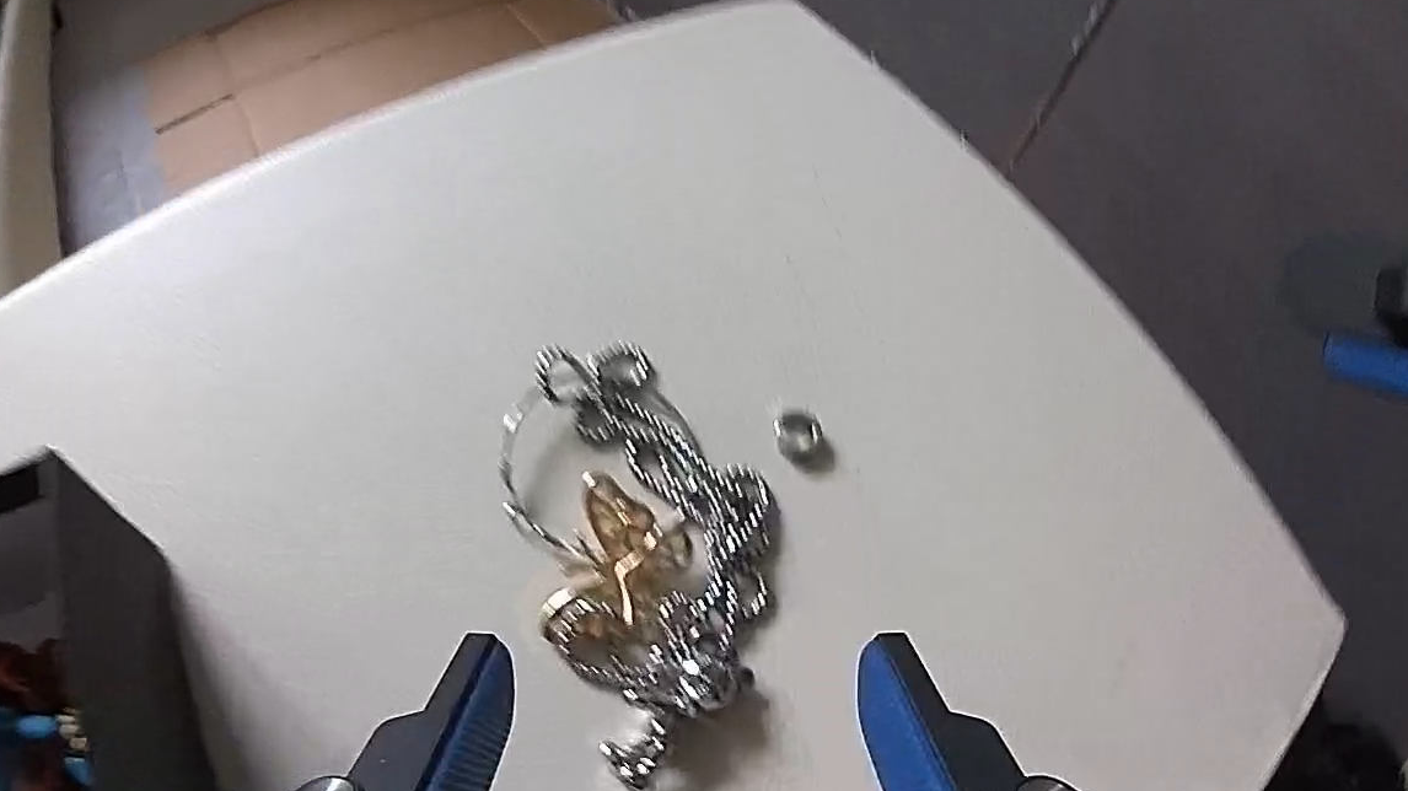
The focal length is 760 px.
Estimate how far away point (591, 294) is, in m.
0.216
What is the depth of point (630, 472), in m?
0.194
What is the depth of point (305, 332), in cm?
19.7
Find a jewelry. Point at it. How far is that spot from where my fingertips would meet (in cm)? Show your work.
Where the fingertips would meet: pixel (678, 649), depth ≈ 13.1 cm
Jewelry: pixel (629, 627), depth ≈ 17.5 cm
Forward = object depth - fingertip depth = 17.5 - 13.1 = 4.4 cm
Right of the fingertips ≈ -1.2 cm
Down from the fingertips ≈ 0.6 cm
Total distance = sqrt(forward^2 + right^2 + down^2) = sqrt(4.4^2 + (-1.2)^2 + 0.6^2) = 4.6 cm
